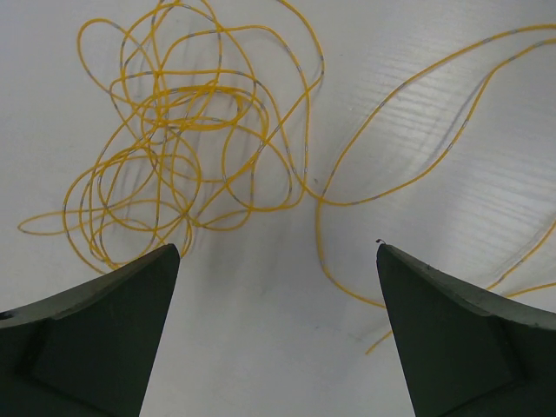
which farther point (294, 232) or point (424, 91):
point (294, 232)
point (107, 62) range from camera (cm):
24
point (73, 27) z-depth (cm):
24
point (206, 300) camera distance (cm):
25
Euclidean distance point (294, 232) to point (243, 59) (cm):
11
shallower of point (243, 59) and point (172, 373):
point (243, 59)
